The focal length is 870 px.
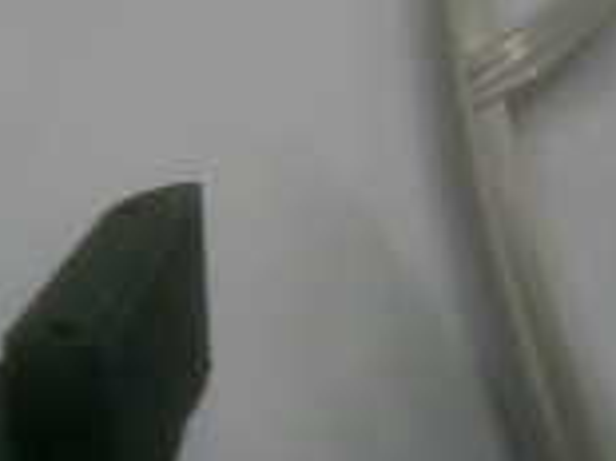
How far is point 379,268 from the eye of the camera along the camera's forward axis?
13.3 centimetres

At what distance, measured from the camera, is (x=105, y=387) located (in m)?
0.067

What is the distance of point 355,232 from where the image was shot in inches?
5.34

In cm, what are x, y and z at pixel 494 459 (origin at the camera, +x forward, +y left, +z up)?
(12.2, -2.6, -3.2)

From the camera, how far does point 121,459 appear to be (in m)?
0.069

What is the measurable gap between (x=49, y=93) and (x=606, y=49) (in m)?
0.096

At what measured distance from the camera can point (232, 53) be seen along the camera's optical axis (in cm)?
14.9

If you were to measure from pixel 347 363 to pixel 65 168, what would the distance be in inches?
2.22

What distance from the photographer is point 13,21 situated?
154 millimetres

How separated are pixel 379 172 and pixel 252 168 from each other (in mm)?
21

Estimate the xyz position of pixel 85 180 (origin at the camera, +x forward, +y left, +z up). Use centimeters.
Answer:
(14.2, 3.6, 0.8)

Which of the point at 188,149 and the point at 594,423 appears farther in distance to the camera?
the point at 188,149

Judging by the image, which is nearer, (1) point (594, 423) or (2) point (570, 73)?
(1) point (594, 423)

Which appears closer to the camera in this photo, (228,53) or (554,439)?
(554,439)

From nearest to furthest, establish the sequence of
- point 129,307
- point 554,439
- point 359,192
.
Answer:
point 129,307, point 554,439, point 359,192

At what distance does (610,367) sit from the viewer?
0.125 m

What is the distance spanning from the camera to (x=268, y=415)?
0.126 meters

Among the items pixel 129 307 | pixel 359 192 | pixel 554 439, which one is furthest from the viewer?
pixel 359 192

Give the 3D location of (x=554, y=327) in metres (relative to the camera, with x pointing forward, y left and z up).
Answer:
(0.124, -0.036, -0.014)

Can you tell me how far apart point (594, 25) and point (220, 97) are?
6.4 centimetres

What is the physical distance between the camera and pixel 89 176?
0.467 ft

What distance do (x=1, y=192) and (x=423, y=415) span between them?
76 millimetres

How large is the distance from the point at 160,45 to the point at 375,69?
3.8 centimetres
